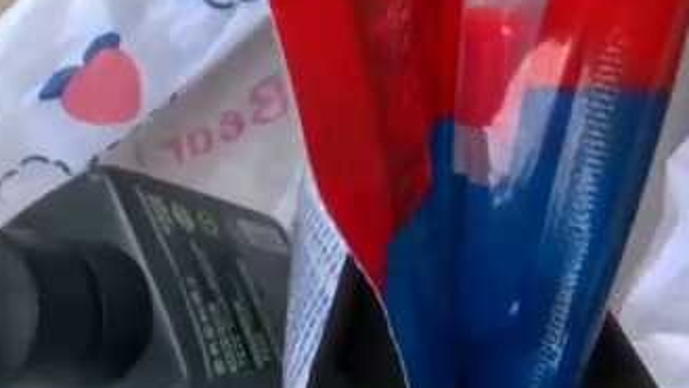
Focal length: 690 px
Verify: the surface at 118,154 has smaller depth from the camera than the surface at 267,330.
Options: No | Yes
No

Verify: the surface at 89,120 has smaller depth from the camera than the surface at 185,194.
Options: No | Yes
No

Verify: the surface at 7,384 has smaller depth from the camera than the surface at 86,204.
Options: Yes | No
Yes

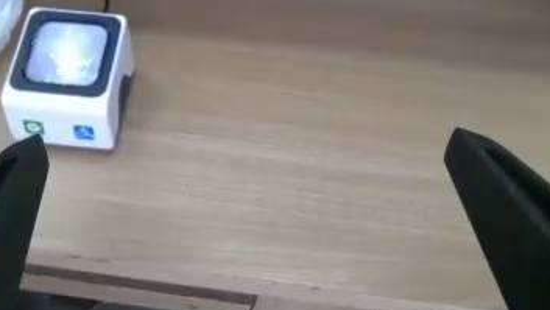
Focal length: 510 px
Verify: the surface at 373,251 has smaller depth from the camera than the surface at 139,80.
Options: Yes | No
Yes

Verify: the surface at 511,64 has smaller depth from the camera than the surface at 39,126.
Options: Yes | No
No

Verify: the surface at 514,13 has smaller depth from the camera than the surface at 254,273.
Options: Yes | No
No

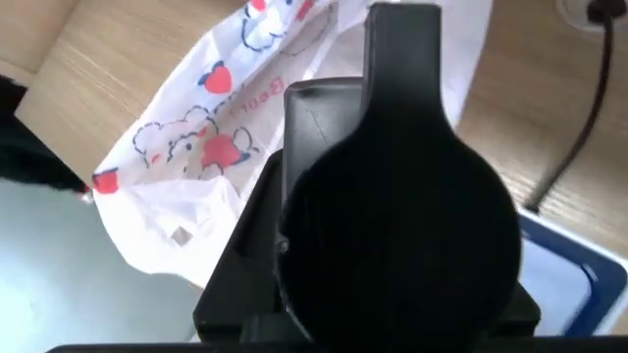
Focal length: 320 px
Verify: the surface at 488,119 has smaller depth from the camera than the surface at 482,39.
Options: No | Yes
No

Verify: the surface at 65,97 has smaller depth from the camera than the surface at 264,16.
Options: Yes | No
No

Verify: the surface at 477,99 has smaller depth from the camera than the surface at 190,30.
Options: Yes | No
Yes

